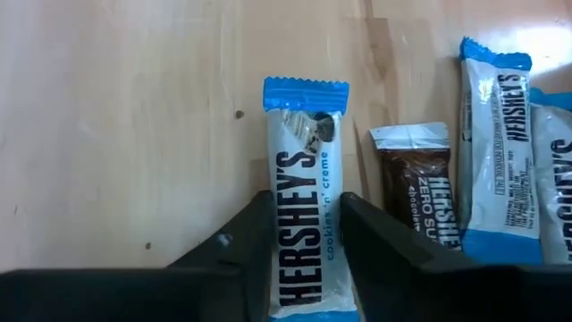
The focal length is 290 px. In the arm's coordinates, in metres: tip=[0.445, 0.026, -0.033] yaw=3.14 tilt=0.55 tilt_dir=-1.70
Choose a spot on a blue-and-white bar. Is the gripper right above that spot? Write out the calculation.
Blue-and-white bar: pixel (304, 197)
Where the gripper would land: (313, 209)
Offset right in the image ≈ -0.008 m
Offset up in the image ≈ 0.003 m
Image right, in the arm's axes = (cos(yaw), sin(yaw)) = (cos(3.14), sin(3.14)) = (-1.000, 0.002)
Image up, in the arm's axes = (-sin(yaw), cos(yaw)) = (-0.002, -1.000)
Move = offset right × image right + offset up × image up = -0.008 × (-1.000, 0.002) + 0.003 × (-0.002, -1.000) = (0.008, -0.003) m
Target = tip + move = (0.445, 0.026) + (0.008, -0.003) = (0.453, 0.023) m
Length of the move = √(0.008² + (-0.003)²) = 0.009 m
Lined up (within 0.02 m)? 0.009 < 0.02, so yes
